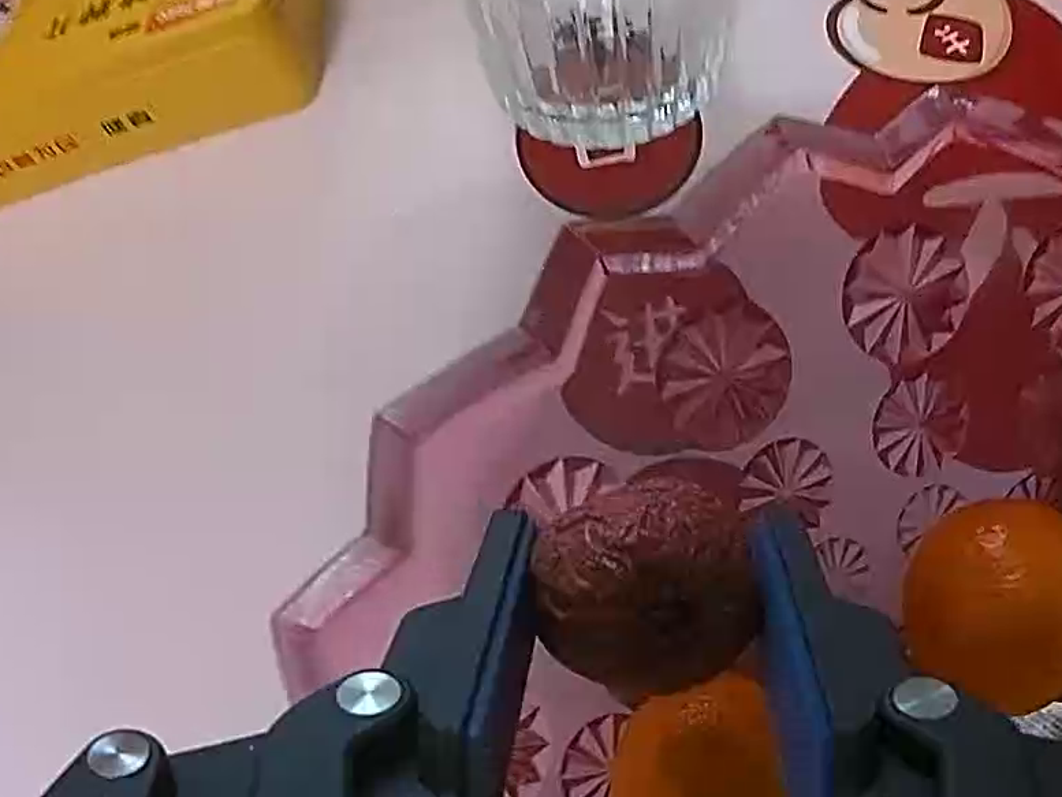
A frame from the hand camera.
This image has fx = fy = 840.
**Question:** Edge to edge, how wide is the wrinkled dark fruit at (x=644, y=604)? Measure in metres.
**Answer:** roughly 0.029 m

**Question:** i need the depth for the wrinkled dark fruit at (x=644, y=604)
Measure in metres.
**Answer:** roughly 0.104 m

